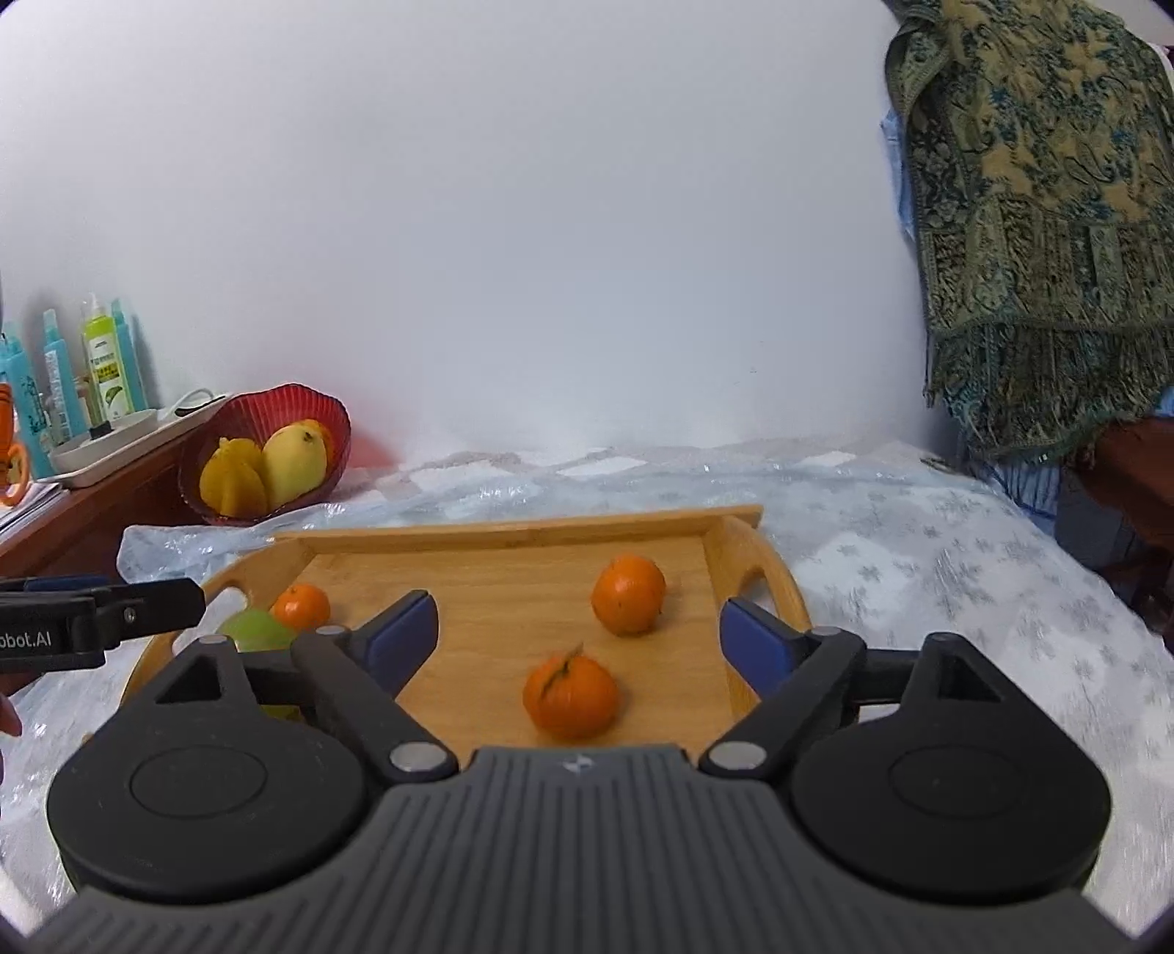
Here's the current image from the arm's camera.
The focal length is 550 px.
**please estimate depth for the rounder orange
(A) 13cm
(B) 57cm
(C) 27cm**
C

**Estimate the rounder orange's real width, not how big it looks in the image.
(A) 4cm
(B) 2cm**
A

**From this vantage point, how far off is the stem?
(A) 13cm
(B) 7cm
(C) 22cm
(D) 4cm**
C

